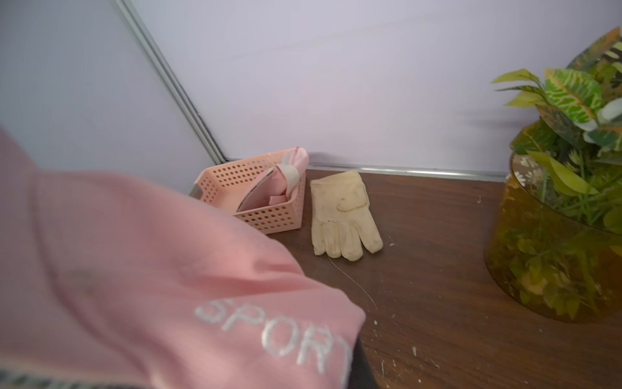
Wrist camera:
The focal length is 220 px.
Q: From the camera, how far is the pink basket?
A: I'd estimate 66 centimeters.
Q: What would you say the width of the cream glove is?
A: Maybe 13 centimeters.
Q: Identify the one closer to the camera: the cream glove or the potted plant.
A: The potted plant, it seems.
